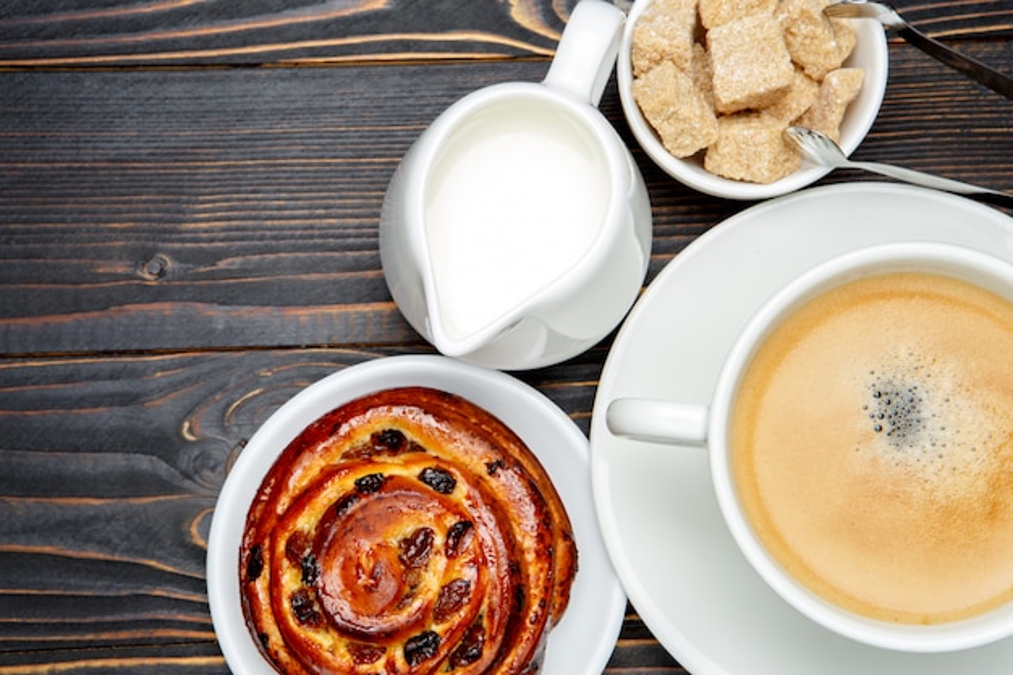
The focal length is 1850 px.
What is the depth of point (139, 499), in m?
0.540
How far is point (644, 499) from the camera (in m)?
0.495
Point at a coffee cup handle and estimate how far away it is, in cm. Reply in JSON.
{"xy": [657, 421], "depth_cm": 43.6}
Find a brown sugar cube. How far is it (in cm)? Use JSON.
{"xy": [748, 63], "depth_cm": 50.0}
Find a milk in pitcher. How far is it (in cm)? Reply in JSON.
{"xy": [510, 209], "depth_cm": 50.1}
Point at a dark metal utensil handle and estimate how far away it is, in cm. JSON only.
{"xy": [958, 62], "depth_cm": 51.1}
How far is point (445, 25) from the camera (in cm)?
53.9
